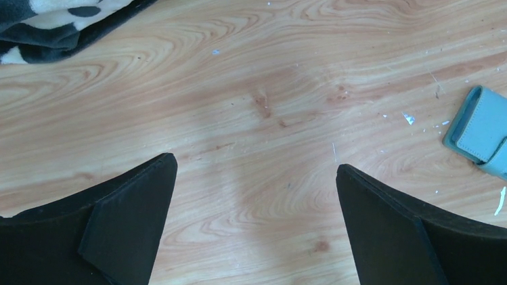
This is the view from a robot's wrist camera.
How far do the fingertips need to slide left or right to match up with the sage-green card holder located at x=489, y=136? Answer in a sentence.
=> To be in line with the sage-green card holder, the fingertips should slide 250 mm right.
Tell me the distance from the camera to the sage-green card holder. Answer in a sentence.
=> From where the picture was taken, the sage-green card holder is about 306 mm away.
